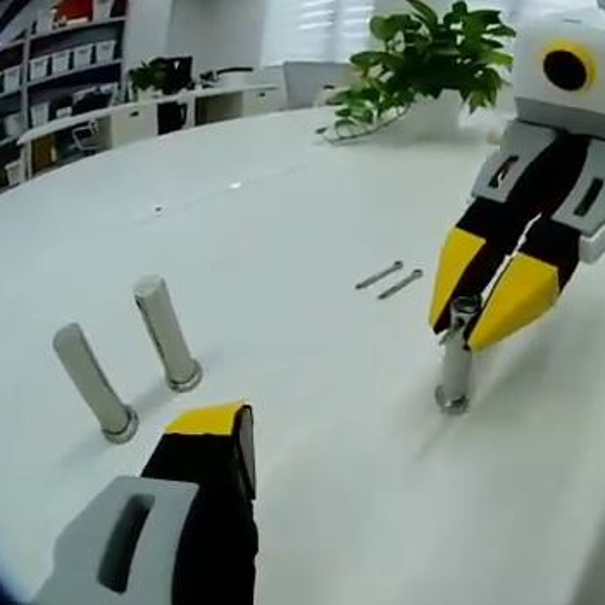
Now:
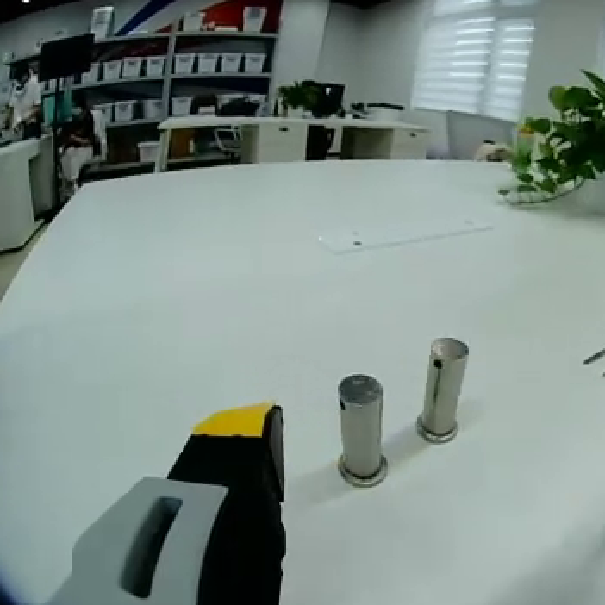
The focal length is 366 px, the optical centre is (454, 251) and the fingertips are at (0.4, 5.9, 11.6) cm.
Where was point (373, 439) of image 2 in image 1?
[106, 395]
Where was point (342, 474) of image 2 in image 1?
[104, 435]
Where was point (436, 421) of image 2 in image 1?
[172, 369]
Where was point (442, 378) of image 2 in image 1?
[152, 321]
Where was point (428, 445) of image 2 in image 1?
[174, 394]
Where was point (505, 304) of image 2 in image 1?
[286, 239]
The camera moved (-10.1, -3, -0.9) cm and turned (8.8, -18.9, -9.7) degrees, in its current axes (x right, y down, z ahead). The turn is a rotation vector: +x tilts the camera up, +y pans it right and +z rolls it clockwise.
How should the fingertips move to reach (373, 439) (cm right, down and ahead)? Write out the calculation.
Same point in image 1: (106, 395)
Lens distortion: too large to triangulate
Depth by eye ≈ 15.1 cm
Right of the camera ≈ -3.8 cm
Down from the camera ≈ 8.7 cm
From the fingertips = (right, down, depth) - fingertips = (-3.8, 8.7, 15.1) - (0.4, 5.9, 11.6) = (-4.2, 2.8, 3.5) cm
Would closing now pinch that exact spot? no
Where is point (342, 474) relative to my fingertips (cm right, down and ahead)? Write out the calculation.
Same point in image 1: (104, 435)
Lens distortion: too large to triangulate
Depth by eye ≈ 16.0 cm
Right of the camera ≈ -5.9 cm
Down from the camera ≈ 11.7 cm
From the fingertips = (right, down, depth) - fingertips = (-5.9, 11.7, 16.0) - (0.4, 5.9, 11.6) = (-6.3, 5.8, 4.4) cm
Would closing now pinch that exact spot? no
